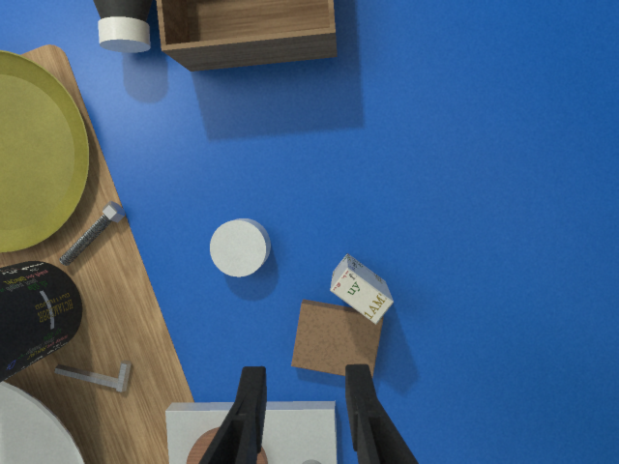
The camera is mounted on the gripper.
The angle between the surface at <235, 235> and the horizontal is 0 degrees.
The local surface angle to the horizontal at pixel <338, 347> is 0 degrees.
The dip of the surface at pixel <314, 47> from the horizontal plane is 90 degrees.
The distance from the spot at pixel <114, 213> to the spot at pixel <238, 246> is 3.4 in.
